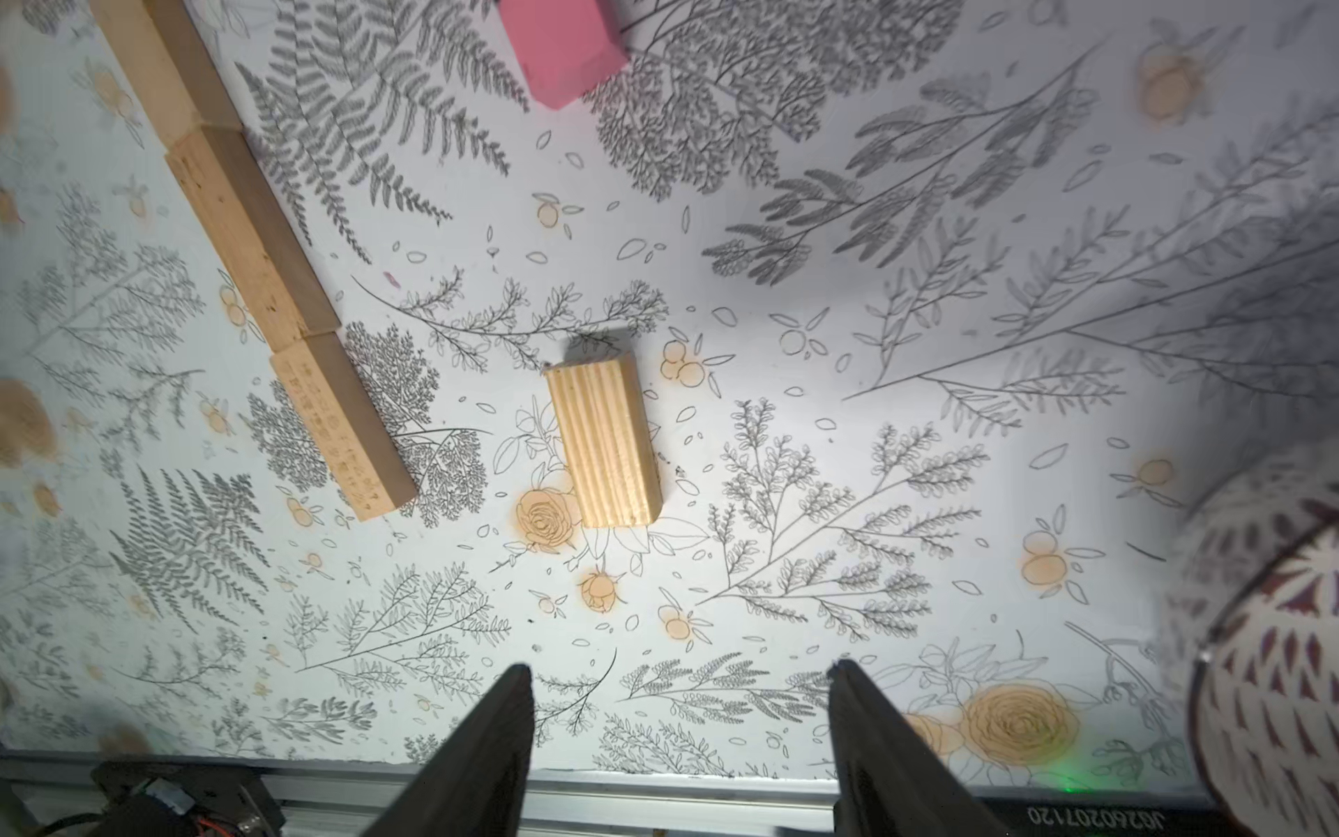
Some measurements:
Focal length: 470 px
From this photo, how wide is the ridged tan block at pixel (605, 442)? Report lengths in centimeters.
roughly 3.3 centimeters
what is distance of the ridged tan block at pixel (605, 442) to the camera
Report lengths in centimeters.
roughly 17.6 centimeters
